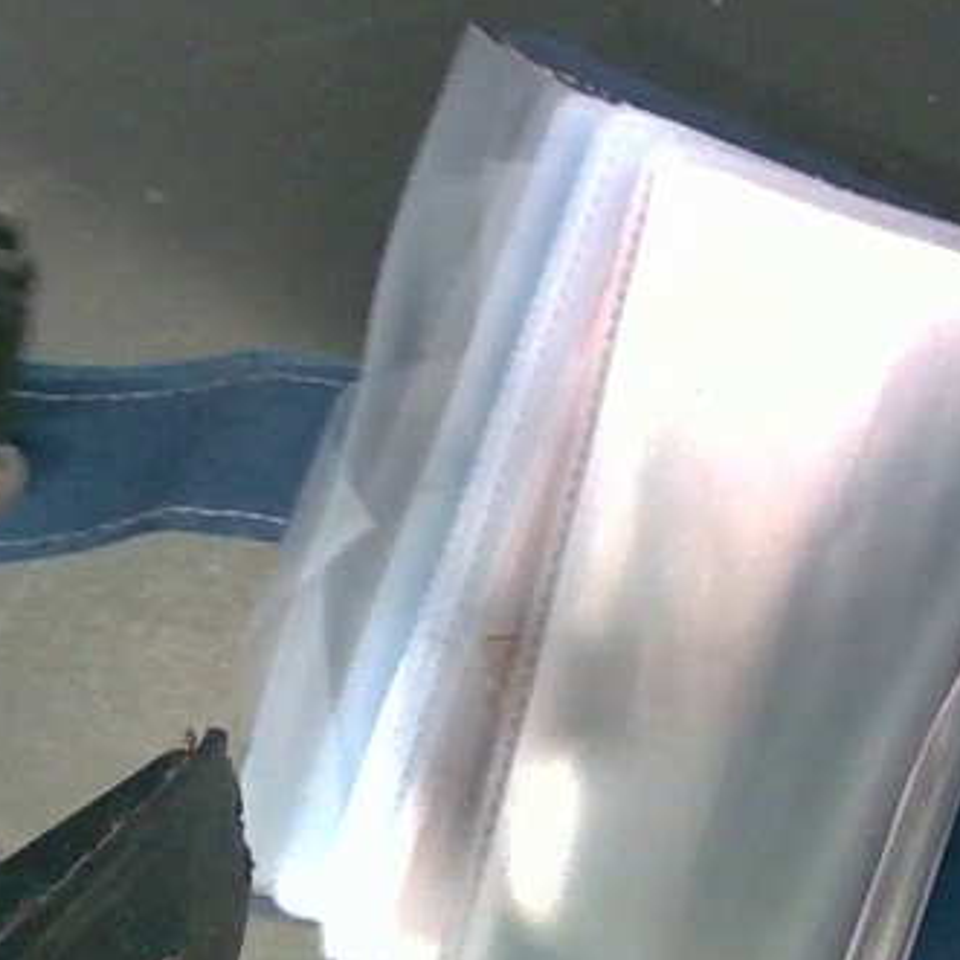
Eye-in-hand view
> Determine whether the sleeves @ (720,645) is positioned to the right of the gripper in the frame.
Yes
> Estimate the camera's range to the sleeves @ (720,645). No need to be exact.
About 122 mm.
